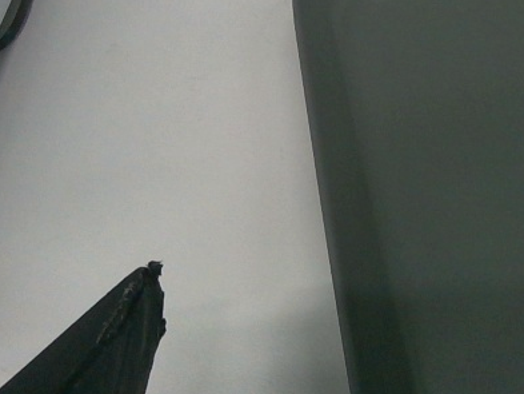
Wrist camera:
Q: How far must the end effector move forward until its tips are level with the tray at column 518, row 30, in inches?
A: 2.9
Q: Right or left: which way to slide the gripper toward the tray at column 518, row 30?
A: right
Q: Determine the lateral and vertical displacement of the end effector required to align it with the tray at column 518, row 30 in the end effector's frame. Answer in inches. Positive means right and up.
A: [1.8, 1.0]
